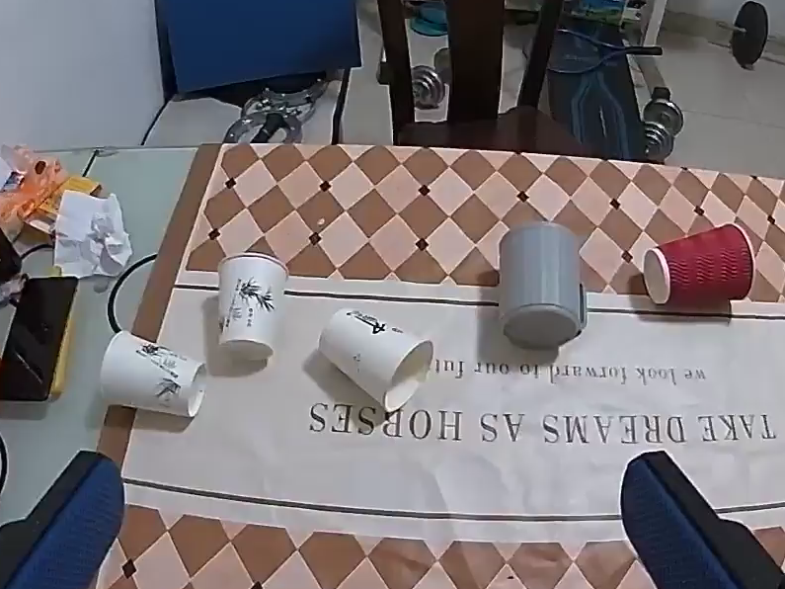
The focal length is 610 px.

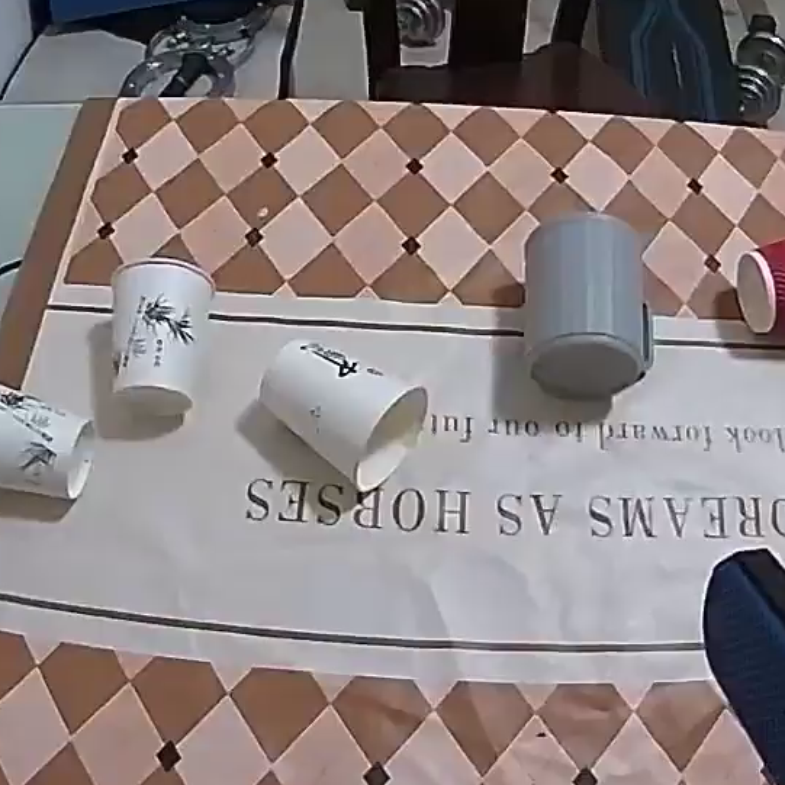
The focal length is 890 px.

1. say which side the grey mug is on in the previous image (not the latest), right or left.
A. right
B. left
A. right
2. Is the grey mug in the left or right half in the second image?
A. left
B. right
B. right
